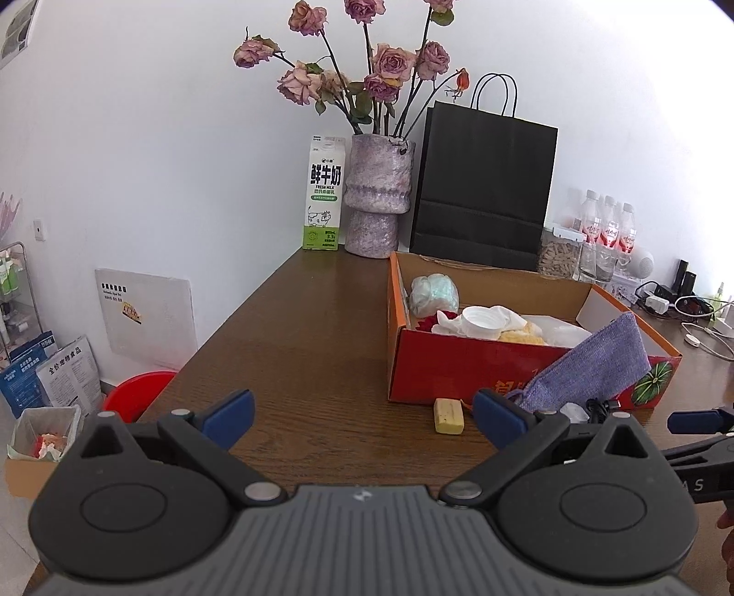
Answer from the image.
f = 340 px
Along the camera's viewing axis, the spot at (124, 353) is 100cm out.
The camera is separated from the spot at (224, 472) by 6cm.
From where the picture was taken, the spot at (125, 286) is about 89cm away.
The spot at (486, 153) sits 57cm from the camera.
Between the spot at (204, 273) and the spot at (224, 472), the distance is 89cm.
